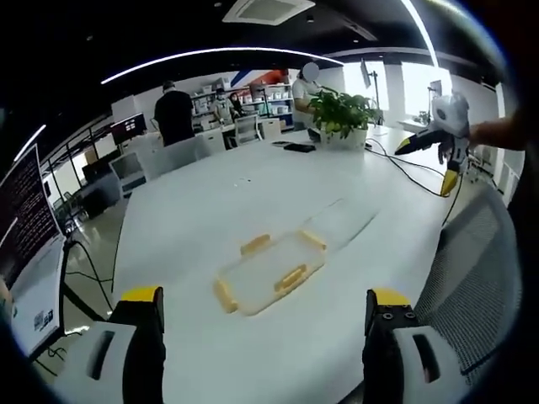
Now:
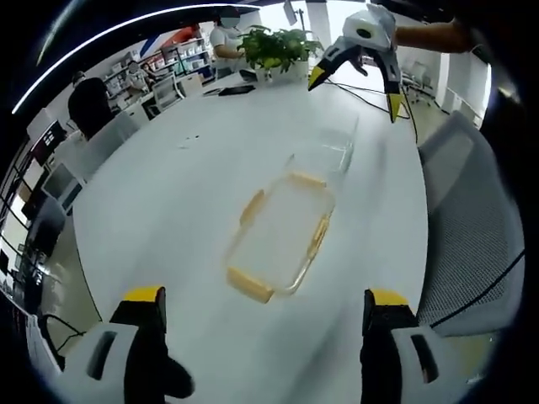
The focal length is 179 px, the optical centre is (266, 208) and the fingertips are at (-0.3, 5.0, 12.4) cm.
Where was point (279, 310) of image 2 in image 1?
[237, 322]
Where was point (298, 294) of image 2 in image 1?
[258, 316]
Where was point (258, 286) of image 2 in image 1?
[230, 300]
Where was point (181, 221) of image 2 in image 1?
[205, 238]
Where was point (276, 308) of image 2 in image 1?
[236, 320]
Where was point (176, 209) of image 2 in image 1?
[207, 229]
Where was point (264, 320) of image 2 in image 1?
[223, 324]
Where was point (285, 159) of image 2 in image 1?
[305, 218]
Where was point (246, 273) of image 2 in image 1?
[227, 288]
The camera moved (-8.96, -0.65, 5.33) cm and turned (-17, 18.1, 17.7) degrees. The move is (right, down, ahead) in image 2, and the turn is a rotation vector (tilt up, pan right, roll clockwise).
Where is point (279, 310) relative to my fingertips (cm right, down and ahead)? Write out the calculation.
Same point in image 1: (237, 322)
Lens distortion: large, but it mostly cancels out here
With the camera's turn undone = (237, 322) rotated by (17, -18.1, -17.7) degrees = (210, 274)
Parallax in x = 210 - 279 = -69 px
Pixels from centre = 210 - 266 = -56 px
Depth = (focal length · move right - pixels from centre · move ahead) / parallax = (179 · (-8.96) - (-56) · 5.33) / (-69) = (-1603.84 - (-298.48)) / (-69) = -1305.36 / (-69) = 18.9 cm
Right of the camera ≈ 1.5 cm
Down from the camera ≈ 12.4 cm
Offset = (right, down, depth) - fingertips = (1.5, 12.4, 18.9) - (-0.3, 5.0, 12.4) = (1.8, 7.4, 6.5) cm
Between the fingers? no
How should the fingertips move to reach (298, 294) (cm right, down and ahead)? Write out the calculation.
Same point in image 1: (258, 316)
Lens distortion: large, but it mostly cancels out here
With the camera's turn undone = (258, 316) rotated by (17, -18.1, -17.7) degrees = (227, 262)
Parallax in x = 227 - 298 = -71 px
Pixels from centre = 227 - 266 = -39 px
Depth = (focal length · move right - pixels from centre · move ahead) / parallax = (179 · (-8.96) - (-39) · 5.33) / (-71) = (-1603.84 - (-207.87)) / (-71) = -1395.97 / (-71) = 19.7 cm
Right of the camera ≈ 3.8 cm
Down from the camera ≈ 10.5 cm
Offset = (right, down, depth) - fingertips = (3.8, 10.5, 19.7) - (-0.3, 5.0, 12.4) = (4.1, 5.5, 7.3) cm
Between the fingers? no
